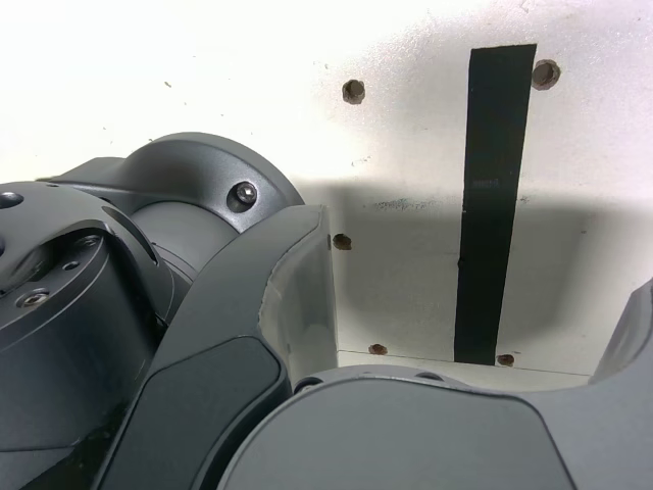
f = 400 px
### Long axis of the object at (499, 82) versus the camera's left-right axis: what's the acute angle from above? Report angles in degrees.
83

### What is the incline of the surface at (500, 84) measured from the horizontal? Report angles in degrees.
0

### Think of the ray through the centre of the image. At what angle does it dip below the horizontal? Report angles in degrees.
55

